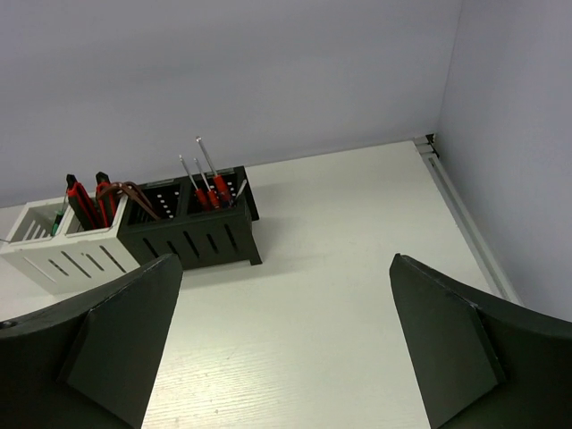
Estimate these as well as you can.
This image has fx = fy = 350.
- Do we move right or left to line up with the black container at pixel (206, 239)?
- Left
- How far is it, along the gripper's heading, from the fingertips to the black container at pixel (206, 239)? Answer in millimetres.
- Around 235mm
